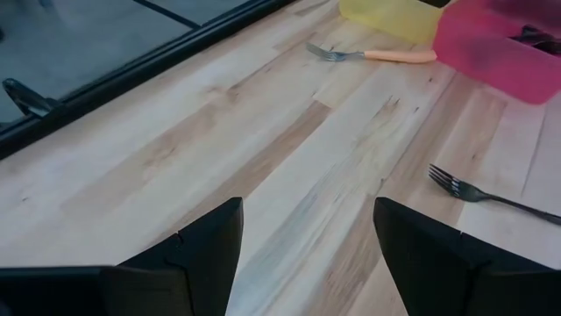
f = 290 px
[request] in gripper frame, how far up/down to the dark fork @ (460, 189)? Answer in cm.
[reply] 7.3 centimetres down
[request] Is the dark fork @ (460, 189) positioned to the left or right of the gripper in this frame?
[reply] right
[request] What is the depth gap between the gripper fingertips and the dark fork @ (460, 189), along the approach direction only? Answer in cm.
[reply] 17.2 centimetres
